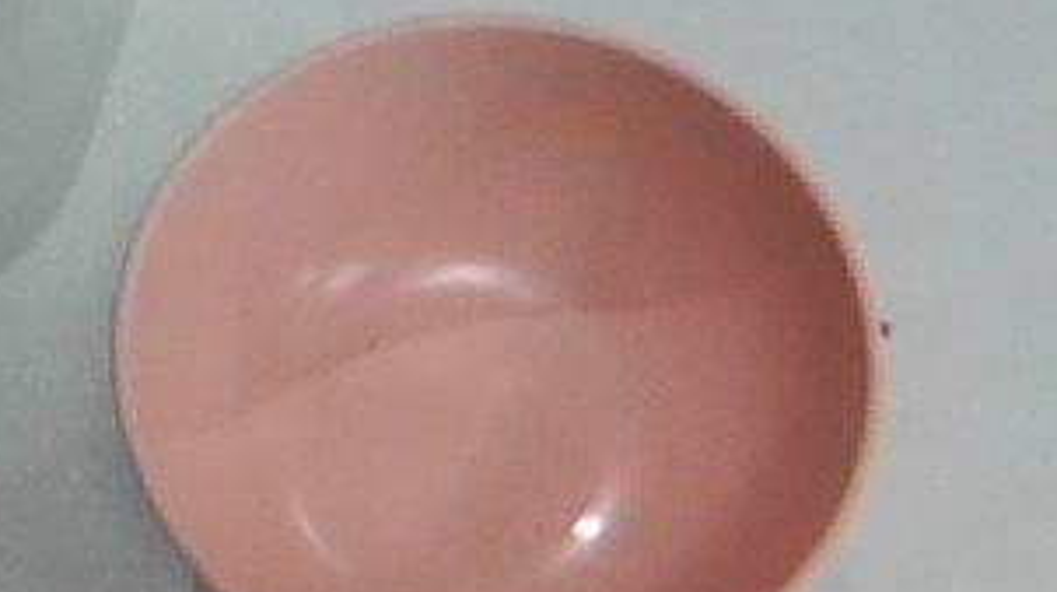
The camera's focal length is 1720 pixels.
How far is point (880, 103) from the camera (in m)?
0.395
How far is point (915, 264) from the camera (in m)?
0.382
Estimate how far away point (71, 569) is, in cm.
35.2
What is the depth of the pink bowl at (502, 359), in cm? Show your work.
True size ≈ 13.9 cm
Edge pixels: (169, 525), (820, 199)
Size in the image = √((820 - 169)² + (525 - 199)²) = 728 px
Distance = focal length × true size / size in the image = 1720 × 13.9 / 728 = 32.8 cm
